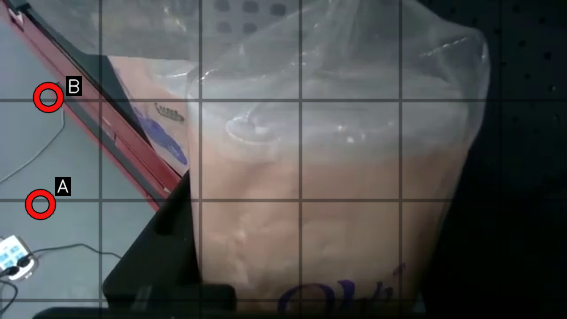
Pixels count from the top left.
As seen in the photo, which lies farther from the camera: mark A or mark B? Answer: mark B
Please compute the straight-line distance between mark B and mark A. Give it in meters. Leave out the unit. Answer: 0.58
